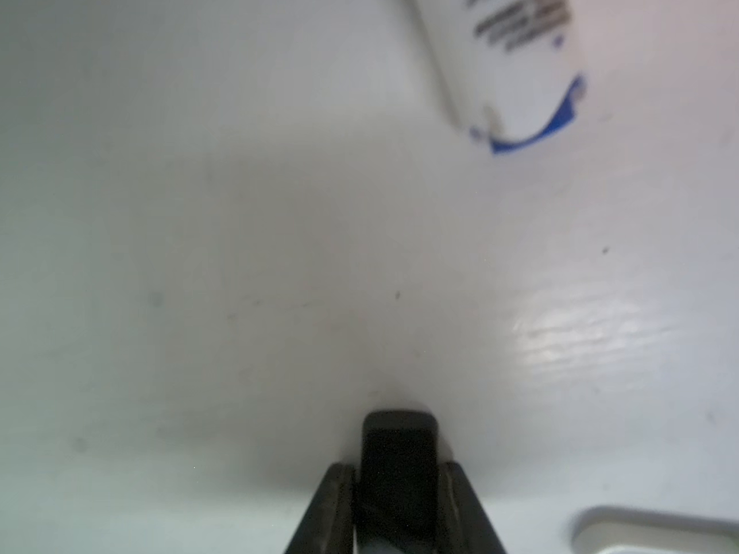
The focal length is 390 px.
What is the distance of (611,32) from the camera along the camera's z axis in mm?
60

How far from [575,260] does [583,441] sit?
4.3 cm

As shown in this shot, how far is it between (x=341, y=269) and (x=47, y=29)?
0.214ft

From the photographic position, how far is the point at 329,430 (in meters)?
0.10

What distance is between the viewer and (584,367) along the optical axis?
82mm

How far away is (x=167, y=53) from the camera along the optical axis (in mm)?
71

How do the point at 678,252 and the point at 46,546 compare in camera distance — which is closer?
the point at 678,252

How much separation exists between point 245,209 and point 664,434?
0.10 metres

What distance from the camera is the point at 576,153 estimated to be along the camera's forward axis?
0.218 feet

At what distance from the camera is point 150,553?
115 mm

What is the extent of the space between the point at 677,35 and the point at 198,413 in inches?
4.76

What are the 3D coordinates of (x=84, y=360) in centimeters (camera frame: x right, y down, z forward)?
(-6.5, 1.8, 9.5)

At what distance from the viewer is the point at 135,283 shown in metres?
0.09

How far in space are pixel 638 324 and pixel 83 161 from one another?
0.378 feet

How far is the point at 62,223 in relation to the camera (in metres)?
0.08

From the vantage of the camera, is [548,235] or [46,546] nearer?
[548,235]

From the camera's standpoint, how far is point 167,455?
103 millimetres

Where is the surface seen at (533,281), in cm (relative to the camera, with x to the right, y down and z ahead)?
(3.4, 0.1, 7.7)

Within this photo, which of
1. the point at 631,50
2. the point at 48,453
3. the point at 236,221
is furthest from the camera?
the point at 48,453

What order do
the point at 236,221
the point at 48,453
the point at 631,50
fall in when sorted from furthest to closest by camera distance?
the point at 48,453, the point at 236,221, the point at 631,50

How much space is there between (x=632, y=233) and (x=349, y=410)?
0.07 meters

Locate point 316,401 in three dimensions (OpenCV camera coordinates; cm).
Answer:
(-1.2, 2.7, 9.4)

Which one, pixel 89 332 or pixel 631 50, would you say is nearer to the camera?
pixel 631 50
